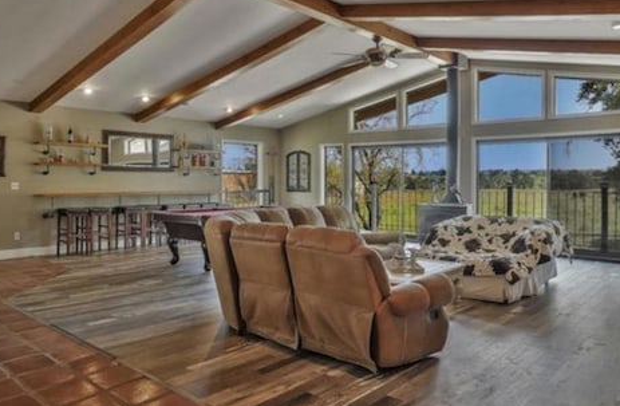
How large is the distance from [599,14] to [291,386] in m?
4.34

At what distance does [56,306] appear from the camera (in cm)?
506

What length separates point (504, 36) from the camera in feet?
23.2

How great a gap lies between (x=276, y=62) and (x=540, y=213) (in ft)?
17.4

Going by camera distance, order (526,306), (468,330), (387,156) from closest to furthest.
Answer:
(468,330), (526,306), (387,156)

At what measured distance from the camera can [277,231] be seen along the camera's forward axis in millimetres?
3740

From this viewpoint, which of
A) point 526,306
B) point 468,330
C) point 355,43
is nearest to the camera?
point 468,330

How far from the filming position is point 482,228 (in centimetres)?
664

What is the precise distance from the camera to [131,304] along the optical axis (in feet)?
16.9

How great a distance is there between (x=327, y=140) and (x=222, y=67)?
4.38 m

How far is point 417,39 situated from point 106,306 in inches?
229

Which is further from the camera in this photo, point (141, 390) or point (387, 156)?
point (387, 156)

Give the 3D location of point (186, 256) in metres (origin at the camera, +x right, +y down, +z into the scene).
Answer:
(-2.06, 0.88, 8.23)

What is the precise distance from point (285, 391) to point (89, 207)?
273 inches

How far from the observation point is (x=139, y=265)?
7326 mm

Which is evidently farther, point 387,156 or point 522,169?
point 387,156

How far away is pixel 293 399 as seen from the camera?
10.1 ft

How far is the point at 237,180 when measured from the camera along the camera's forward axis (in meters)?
11.8

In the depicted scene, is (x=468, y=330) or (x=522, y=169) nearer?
(x=468, y=330)

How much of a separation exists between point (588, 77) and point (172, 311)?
7.53 metres

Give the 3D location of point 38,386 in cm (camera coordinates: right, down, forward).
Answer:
(-175, 118, 316)

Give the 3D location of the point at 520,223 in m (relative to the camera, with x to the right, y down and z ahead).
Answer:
(2.64, 0.24, 6.48)

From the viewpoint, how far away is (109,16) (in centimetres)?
565
